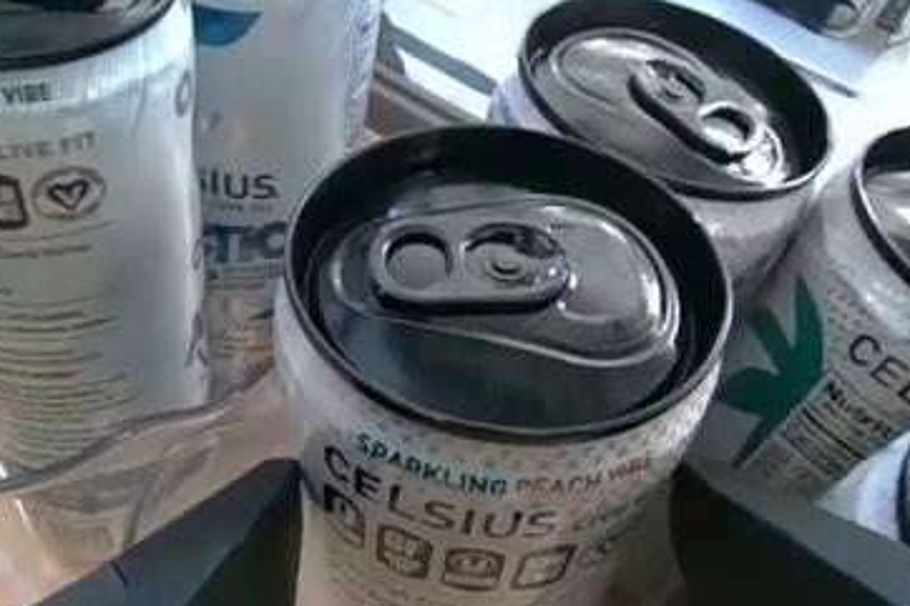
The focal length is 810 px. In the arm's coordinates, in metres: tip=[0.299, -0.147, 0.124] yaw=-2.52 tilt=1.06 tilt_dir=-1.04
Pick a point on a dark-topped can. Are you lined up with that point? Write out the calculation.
Dark-topped can: at (504, 411)
Going straight down, the gripper lands at: (502, 487)
Error right in the image ≈ -0.005 m
Error up in the image ≈ -0.002 m
Image right, in the arm's axes = (cos(yaw), sin(yaw)) = (cos(-2.52), sin(-2.52)) = (-0.813, -0.582)
Image up, in the arm's axes = (-sin(yaw), cos(yaw)) = (0.582, -0.813)
Move = error right × image right + error up × image up = -0.005 × (-0.813, -0.582) + (-0.002) × (0.582, -0.813) = (0.003, 0.005) m
Target = tip + move = (0.299, -0.147) + (0.003, 0.005) = (0.302, -0.142) m
Length of the move = √(0.003² + 0.005²) = 0.006 m
Lined up (within 0.02 m)? 0.006 < 0.02, so yes
